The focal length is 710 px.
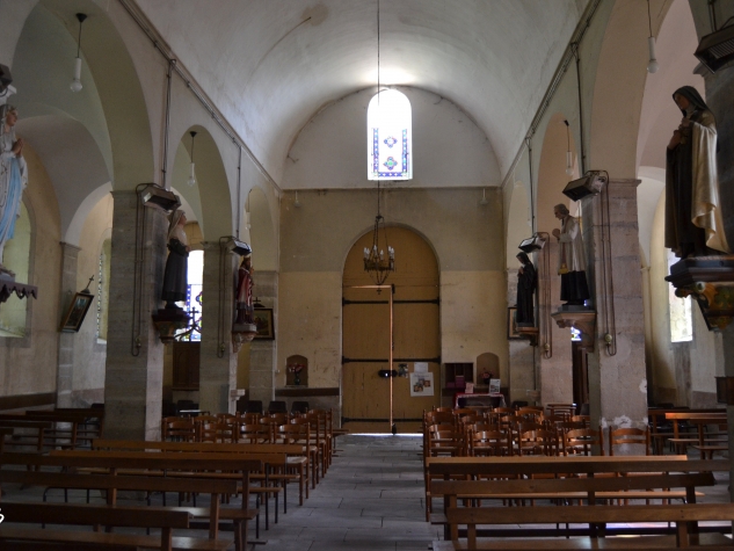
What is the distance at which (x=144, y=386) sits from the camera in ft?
29.1

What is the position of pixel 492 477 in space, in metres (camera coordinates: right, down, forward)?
(1.23, 1.98, 6.94)

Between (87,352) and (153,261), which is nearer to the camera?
(153,261)

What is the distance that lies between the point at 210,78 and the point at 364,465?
6.78 m

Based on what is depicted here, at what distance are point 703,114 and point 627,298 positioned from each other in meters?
3.84

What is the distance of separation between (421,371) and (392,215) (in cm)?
403

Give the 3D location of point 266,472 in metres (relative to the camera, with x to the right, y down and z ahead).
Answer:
(-0.95, 1.85, 6.64)

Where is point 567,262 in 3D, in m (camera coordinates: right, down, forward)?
(2.59, -0.16, 9.15)

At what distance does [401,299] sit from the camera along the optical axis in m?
18.1

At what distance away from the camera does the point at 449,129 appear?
18.0 m

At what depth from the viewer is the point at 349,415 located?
1790 centimetres

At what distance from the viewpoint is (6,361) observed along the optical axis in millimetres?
12855

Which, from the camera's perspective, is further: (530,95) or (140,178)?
(530,95)

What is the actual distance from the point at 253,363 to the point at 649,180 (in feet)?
32.6

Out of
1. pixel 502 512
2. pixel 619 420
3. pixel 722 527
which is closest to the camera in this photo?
pixel 502 512

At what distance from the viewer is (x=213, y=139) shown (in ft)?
39.4

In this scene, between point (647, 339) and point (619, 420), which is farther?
point (647, 339)

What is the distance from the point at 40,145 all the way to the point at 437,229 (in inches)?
365

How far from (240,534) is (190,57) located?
7813 mm

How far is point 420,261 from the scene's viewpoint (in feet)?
59.7

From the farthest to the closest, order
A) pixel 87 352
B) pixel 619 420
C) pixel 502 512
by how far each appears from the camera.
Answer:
pixel 87 352 → pixel 619 420 → pixel 502 512

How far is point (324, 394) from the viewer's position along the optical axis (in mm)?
17304

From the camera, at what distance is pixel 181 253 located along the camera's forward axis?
372 inches
